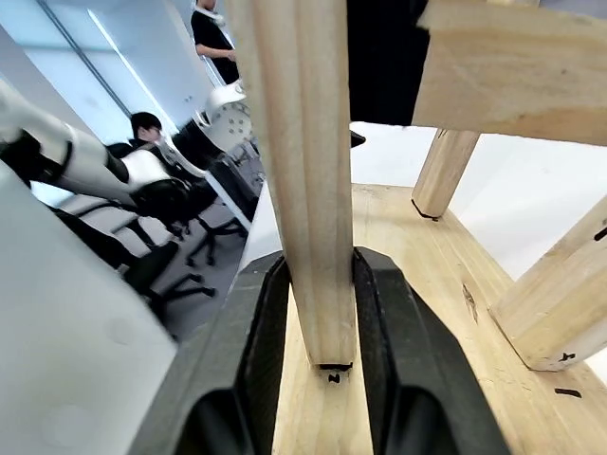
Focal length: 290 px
extra depth of the spot at pixel (519, 354) over the spot at pixel (479, 126):
6.9 centimetres
extra depth of the spot at pixel (79, 147) over the spot at pixel (426, 305):
25.0 centimetres
estimated 3D distance, the spot at pixel (426, 305) to the spot at pixel (519, 354):
11.3 centimetres
Euclidean the spot at pixel (79, 147)–the spot at pixel (266, 270):
35.7 centimetres
distance between the spot at pixel (533, 96) and the spot at pixel (336, 140):
4.5 centimetres
distance camera to the spot at pixel (533, 96):
6.4 centimetres
camera-to-spot at pixel (336, 140) distance:
6.9 centimetres
the spot at pixel (266, 270) distance from viewpoint:
8.2 centimetres
